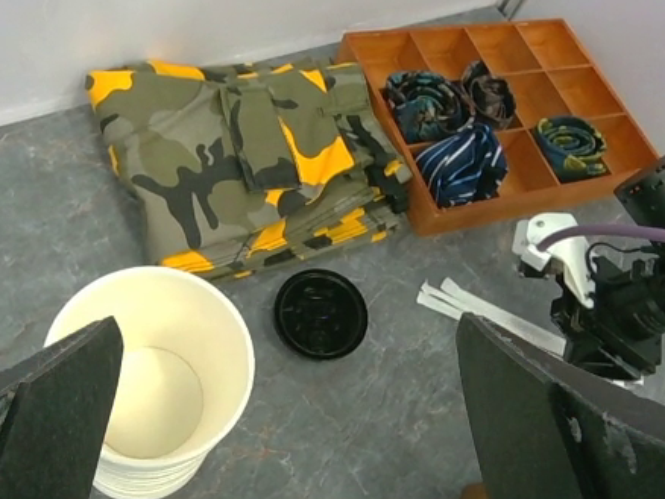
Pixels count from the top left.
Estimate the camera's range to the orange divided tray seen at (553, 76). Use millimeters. Somewhere near 769 mm.
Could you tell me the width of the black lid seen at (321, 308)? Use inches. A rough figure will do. Looks like 3 in.
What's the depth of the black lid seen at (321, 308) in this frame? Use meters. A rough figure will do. Around 0.57 m.
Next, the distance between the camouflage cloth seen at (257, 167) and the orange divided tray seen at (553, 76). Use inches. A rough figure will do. About 17 in apart.
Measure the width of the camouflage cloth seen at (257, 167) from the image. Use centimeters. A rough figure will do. Around 28 cm, I'd say.
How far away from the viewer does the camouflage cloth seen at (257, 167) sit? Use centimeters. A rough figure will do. Roughly 59 cm.
